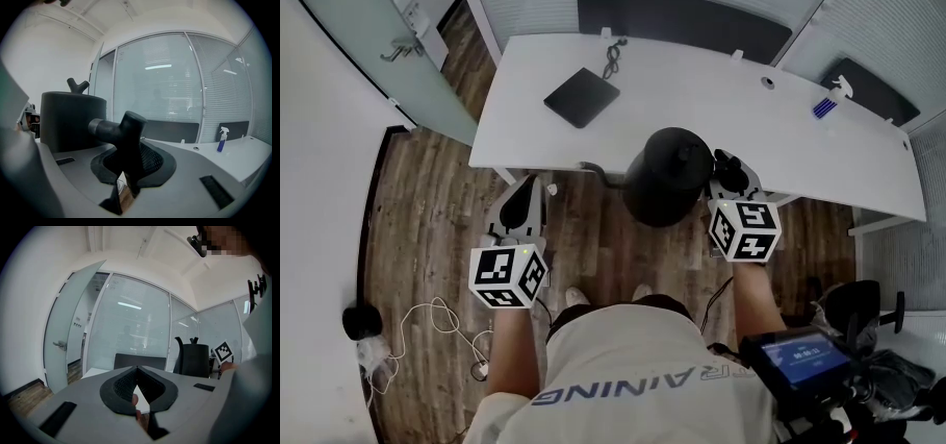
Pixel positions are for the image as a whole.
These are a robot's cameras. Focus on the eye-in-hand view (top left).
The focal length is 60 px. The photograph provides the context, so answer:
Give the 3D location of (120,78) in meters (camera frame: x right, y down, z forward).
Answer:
(-0.244, -0.477, 0.966)

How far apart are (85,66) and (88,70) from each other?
0.159 metres

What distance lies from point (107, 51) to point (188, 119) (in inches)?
77.75

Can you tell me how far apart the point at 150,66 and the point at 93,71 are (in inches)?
41.13

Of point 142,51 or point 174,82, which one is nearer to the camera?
point 174,82

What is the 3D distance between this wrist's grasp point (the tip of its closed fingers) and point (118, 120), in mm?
941

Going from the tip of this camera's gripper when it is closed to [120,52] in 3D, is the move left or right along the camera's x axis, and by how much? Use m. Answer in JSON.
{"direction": "left", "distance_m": 0.277}

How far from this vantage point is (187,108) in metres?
0.602

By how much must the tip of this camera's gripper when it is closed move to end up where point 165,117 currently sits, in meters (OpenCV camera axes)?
(0.361, 0.064, 0.599)

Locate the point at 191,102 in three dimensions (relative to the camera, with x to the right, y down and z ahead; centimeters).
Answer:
(62.6, -5.5, 58.0)

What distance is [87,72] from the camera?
1.453m

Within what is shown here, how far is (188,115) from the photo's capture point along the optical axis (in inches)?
23.69

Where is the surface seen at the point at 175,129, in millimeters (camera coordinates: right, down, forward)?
(449, 241, 633)

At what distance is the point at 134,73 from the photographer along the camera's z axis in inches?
33.77

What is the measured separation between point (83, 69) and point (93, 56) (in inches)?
19.58

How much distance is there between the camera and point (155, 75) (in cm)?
73.8

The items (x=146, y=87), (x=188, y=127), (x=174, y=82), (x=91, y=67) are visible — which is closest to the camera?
(x=188, y=127)

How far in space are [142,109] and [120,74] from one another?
0.667 metres

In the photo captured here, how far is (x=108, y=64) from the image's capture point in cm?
136.2

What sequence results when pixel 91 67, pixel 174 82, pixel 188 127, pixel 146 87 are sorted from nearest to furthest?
1. pixel 188 127
2. pixel 174 82
3. pixel 146 87
4. pixel 91 67

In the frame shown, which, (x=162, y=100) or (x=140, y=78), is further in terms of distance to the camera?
(x=140, y=78)

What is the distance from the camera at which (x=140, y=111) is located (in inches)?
32.86

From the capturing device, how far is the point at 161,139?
706 millimetres

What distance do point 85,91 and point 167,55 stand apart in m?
1.956

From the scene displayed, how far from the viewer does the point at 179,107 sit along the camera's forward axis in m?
0.638

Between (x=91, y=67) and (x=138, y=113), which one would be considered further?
(x=91, y=67)

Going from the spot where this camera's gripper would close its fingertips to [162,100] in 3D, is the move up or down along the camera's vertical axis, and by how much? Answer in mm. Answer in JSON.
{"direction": "up", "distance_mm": 136}
